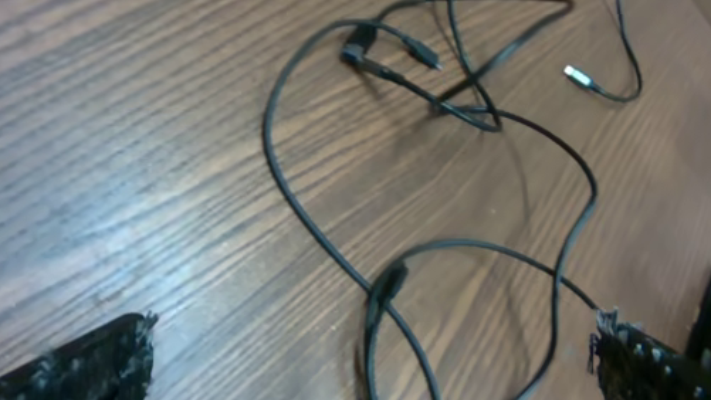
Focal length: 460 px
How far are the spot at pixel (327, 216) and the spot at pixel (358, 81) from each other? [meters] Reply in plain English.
The distance separating the spot at pixel (327, 216) and the spot at pixel (358, 81) is roughly 0.103 meters.

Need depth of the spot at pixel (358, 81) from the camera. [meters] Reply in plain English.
The camera is separated from the spot at pixel (358, 81) by 0.322 meters.

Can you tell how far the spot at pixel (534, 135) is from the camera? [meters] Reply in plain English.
The distance from the camera to the spot at pixel (534, 135) is 0.394 meters.

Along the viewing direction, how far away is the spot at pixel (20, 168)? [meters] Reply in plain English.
The camera's distance to the spot at pixel (20, 168) comes out to 0.221 meters.

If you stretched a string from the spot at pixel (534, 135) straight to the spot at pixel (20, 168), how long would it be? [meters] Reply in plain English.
The estimated distance from the spot at pixel (20, 168) to the spot at pixel (534, 135) is 0.360 meters.

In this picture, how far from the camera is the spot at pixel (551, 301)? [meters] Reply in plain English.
Looking through the camera, the spot at pixel (551, 301) is about 0.348 meters away.

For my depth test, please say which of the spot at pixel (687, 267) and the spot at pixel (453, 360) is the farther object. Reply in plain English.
In terms of distance to the camera, between the spot at pixel (687, 267) and the spot at pixel (453, 360) the larger belongs to the spot at pixel (687, 267).

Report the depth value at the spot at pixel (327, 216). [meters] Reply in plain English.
In this image, the depth of the spot at pixel (327, 216) is roughly 0.283 meters.

